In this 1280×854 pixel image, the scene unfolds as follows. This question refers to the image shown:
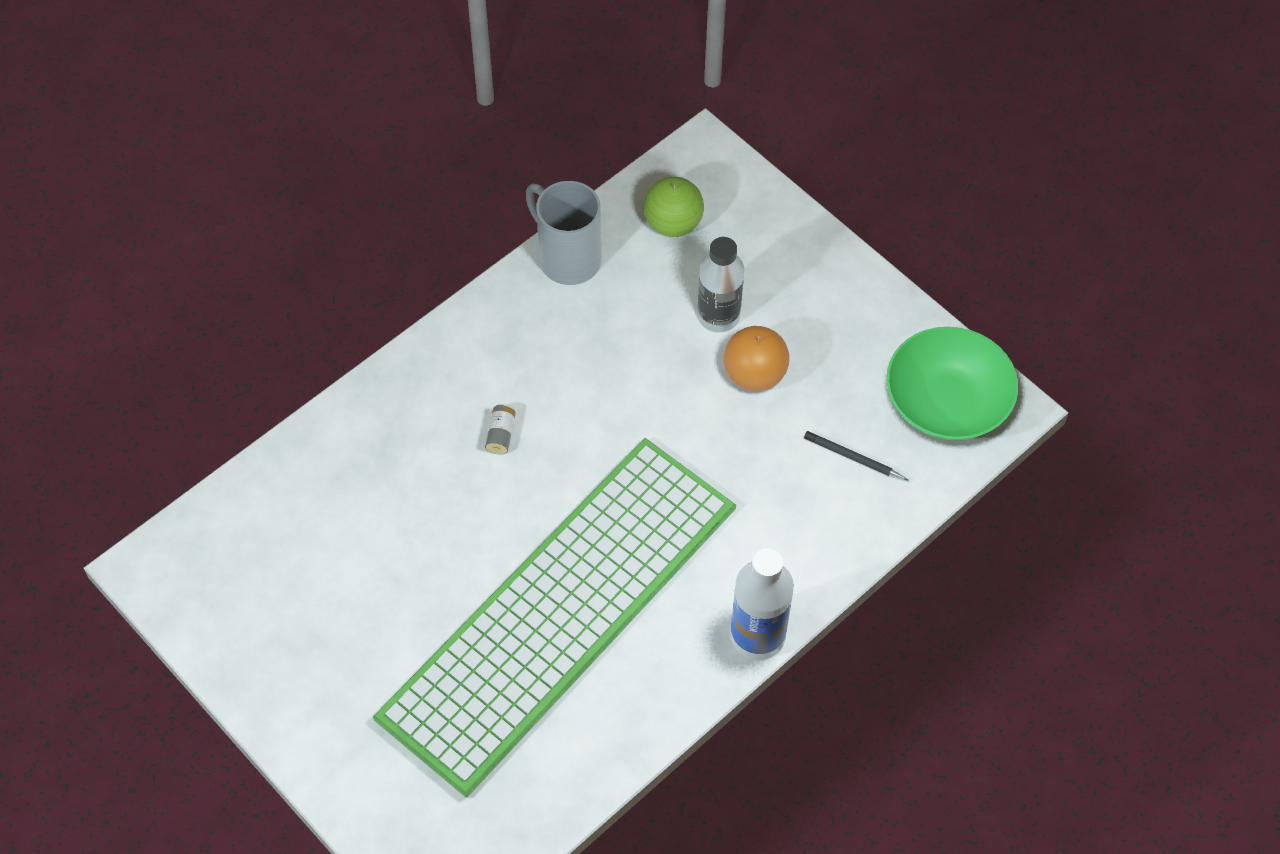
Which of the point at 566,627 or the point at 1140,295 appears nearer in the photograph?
the point at 566,627

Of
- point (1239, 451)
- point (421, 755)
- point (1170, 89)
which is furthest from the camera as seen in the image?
point (1170, 89)

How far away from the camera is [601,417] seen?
2320mm

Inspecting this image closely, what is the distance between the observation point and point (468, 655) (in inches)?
84.86

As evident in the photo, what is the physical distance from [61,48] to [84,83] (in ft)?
0.294

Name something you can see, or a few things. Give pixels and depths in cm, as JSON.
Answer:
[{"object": "pen", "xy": [852, 455], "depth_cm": 228.7}]

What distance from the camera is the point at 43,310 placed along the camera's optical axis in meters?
3.225

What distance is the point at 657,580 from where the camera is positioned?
2.204 metres

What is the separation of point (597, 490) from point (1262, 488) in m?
1.275

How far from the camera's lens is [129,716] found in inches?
113.71

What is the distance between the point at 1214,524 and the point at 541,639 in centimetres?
130.0

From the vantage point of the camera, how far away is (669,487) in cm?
225.7

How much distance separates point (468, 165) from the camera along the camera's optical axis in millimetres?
3371

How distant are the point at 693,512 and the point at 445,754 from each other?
37.8cm

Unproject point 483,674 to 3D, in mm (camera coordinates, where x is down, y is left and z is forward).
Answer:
(256, 162, 2145)

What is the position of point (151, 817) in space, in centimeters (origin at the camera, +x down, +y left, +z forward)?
(53.1, 66.4, 281.5)

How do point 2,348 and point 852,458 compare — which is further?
point 2,348

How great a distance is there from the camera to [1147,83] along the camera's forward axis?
346.6 cm
